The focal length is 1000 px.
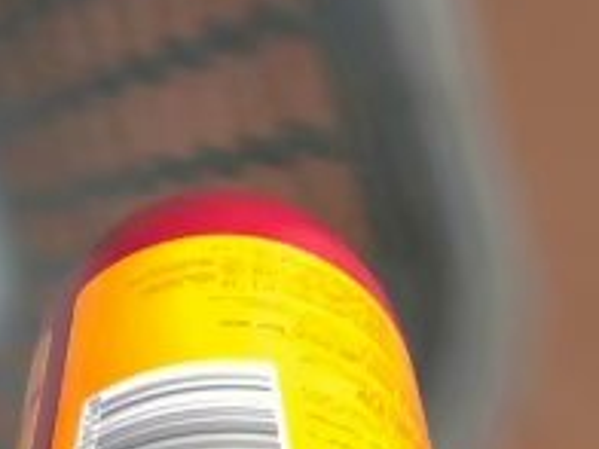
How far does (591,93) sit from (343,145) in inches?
13.17

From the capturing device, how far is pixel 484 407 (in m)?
0.255

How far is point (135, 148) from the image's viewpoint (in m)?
0.345

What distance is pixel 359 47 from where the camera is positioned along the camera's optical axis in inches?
10.00

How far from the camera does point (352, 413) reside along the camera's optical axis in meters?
0.097

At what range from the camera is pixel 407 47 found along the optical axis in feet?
0.797

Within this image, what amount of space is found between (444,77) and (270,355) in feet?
0.519

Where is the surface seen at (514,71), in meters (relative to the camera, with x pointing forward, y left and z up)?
(0.600, -0.126, 0.090)

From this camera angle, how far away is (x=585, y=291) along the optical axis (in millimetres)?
618

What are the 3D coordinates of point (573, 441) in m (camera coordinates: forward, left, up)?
(0.668, -0.181, -0.145)

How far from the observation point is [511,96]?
1.990 ft

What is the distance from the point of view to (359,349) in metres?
0.106

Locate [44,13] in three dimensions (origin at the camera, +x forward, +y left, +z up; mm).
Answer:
(357, 93, 76)

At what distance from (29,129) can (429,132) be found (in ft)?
0.670

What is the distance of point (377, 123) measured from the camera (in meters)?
0.259
